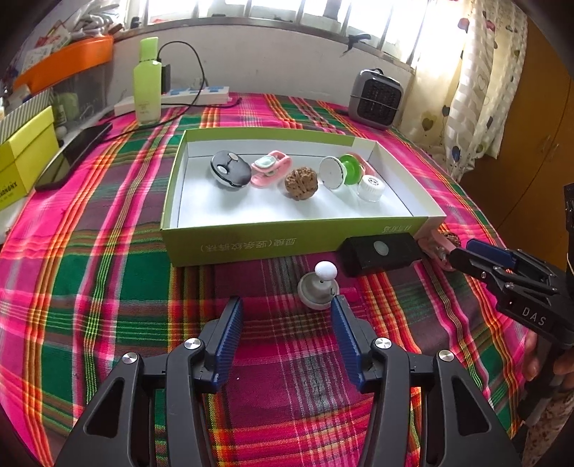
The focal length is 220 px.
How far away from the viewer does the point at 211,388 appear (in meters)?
0.062

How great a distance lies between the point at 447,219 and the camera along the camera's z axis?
0.790 ft

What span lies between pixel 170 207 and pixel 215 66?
1.790 ft

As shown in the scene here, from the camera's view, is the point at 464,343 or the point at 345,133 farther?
the point at 345,133

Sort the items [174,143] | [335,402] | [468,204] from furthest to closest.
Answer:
[468,204] > [174,143] > [335,402]

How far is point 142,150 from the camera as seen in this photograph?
8.54 inches

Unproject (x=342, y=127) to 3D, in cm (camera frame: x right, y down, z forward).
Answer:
(10.7, -22.3, 37.3)

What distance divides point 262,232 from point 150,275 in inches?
3.21

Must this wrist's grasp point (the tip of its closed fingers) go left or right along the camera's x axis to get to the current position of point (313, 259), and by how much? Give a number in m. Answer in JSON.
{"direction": "right", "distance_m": 0.019}

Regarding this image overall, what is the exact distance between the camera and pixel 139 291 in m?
0.117

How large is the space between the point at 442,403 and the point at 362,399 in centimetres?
7.2

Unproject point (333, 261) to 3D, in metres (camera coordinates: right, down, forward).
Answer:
(0.034, 0.013, 0.160)

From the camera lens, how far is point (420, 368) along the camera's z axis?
63 millimetres

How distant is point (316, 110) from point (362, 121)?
0.347ft

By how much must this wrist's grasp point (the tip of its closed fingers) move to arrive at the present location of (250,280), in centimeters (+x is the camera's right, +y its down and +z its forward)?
(-2.3, -1.2, 0.9)

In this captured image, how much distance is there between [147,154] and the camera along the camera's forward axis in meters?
0.212

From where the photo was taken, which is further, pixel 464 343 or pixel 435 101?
pixel 435 101

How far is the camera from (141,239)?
0.462ft

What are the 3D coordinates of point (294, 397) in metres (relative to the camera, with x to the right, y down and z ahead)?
(0.004, 0.082, 0.098)

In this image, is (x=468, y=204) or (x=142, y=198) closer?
(x=142, y=198)

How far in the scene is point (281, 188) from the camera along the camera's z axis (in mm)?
203

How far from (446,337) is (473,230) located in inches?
8.43

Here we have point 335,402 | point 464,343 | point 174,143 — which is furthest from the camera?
point 174,143

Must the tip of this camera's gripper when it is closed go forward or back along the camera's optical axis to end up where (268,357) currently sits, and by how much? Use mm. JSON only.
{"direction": "back", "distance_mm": 20}

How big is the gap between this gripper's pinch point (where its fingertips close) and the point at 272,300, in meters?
0.009

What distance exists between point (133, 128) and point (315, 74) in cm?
51.1

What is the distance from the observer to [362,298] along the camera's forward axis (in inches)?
5.71
